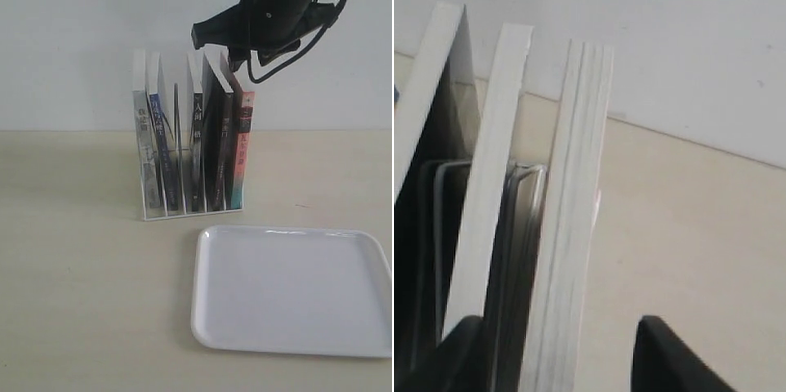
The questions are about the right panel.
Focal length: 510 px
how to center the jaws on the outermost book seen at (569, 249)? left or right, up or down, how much 0.2 cm right, then 0.7 cm up.
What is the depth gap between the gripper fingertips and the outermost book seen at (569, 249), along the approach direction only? 4.4 cm.
